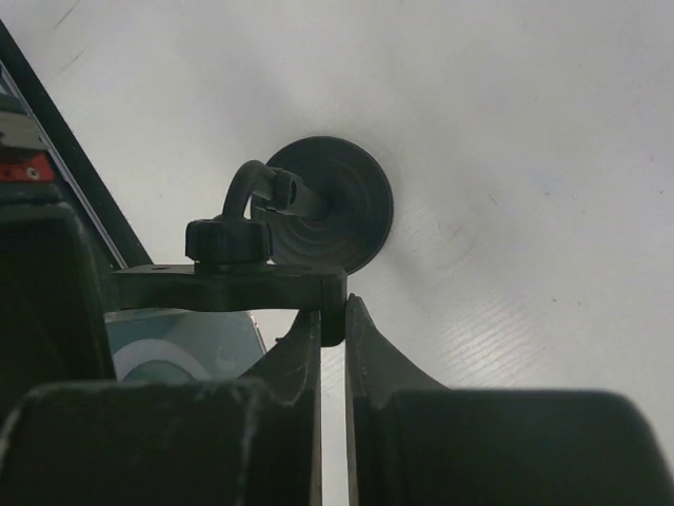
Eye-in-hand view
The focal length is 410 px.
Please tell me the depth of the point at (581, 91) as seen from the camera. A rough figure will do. approximately 29 centimeters
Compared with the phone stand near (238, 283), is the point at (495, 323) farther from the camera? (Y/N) Y
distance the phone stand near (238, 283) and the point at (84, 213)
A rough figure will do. approximately 35 centimeters
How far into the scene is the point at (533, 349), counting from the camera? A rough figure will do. approximately 30 centimeters
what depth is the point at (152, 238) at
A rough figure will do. approximately 38 centimeters
